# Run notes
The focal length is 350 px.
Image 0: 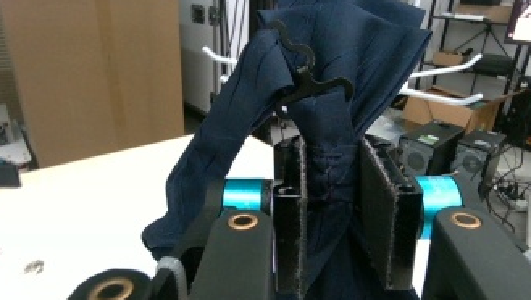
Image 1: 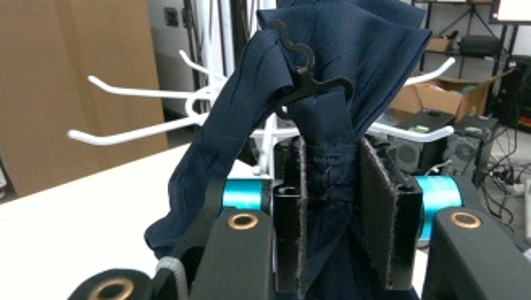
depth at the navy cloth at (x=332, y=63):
10.9 cm
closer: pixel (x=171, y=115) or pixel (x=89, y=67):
pixel (x=89, y=67)
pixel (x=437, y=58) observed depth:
296.3 cm
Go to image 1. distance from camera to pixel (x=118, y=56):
175.5 cm
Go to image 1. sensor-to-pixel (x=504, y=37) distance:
243.2 cm
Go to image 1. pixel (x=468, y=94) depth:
216.4 cm
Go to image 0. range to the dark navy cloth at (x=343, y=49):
10.7 cm
